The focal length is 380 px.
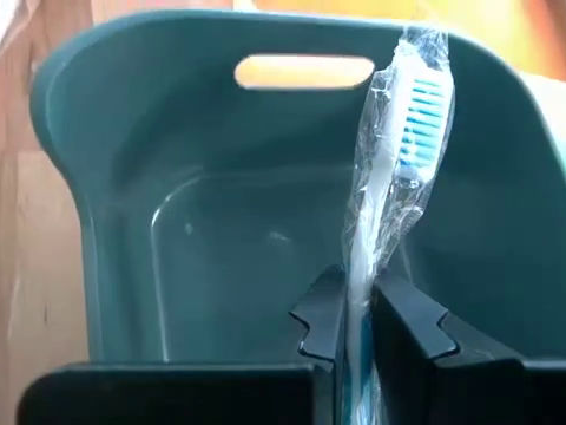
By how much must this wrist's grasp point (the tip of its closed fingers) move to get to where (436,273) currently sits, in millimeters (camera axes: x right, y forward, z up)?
(47, 57, -9)

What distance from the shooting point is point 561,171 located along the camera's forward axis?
112 mm

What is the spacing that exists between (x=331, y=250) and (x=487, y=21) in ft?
0.684

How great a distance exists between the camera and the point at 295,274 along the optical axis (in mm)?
161

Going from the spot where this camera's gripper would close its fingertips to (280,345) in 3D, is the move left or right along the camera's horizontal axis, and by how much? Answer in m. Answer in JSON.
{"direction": "left", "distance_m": 0.023}

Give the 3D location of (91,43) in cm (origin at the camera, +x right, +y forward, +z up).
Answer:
(-4.1, 8.6, 3.6)

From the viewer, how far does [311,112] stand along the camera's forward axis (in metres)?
0.130

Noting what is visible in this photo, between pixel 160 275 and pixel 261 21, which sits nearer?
pixel 261 21

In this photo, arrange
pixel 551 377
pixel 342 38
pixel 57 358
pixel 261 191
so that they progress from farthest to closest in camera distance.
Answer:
pixel 261 191 → pixel 57 358 → pixel 342 38 → pixel 551 377

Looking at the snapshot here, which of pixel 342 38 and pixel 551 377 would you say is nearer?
pixel 551 377

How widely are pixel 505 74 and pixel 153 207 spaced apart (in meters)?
0.131

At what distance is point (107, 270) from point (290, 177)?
0.084 meters

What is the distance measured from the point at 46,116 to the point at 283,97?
64 millimetres

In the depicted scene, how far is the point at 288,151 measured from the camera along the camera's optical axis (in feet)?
0.497

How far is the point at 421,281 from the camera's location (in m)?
0.170

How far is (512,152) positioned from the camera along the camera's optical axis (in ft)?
0.413

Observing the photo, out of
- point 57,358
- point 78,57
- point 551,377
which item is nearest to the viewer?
point 551,377

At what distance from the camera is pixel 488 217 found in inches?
5.43

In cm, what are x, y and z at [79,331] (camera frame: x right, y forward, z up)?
(-6.9, 13.9, -4.1)

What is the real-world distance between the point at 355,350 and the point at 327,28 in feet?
0.274

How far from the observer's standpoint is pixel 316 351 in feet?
0.197

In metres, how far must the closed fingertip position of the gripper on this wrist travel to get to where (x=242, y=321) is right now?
0.062

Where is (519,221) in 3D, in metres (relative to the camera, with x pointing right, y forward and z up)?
(0.084, 0.127, -0.003)

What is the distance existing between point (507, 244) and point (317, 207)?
78 mm

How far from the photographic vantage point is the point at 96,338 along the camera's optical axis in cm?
9.5

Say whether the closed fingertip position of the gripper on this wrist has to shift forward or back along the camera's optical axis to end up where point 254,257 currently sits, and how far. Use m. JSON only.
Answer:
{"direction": "forward", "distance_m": 0.052}

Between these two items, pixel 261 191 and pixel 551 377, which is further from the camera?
pixel 261 191
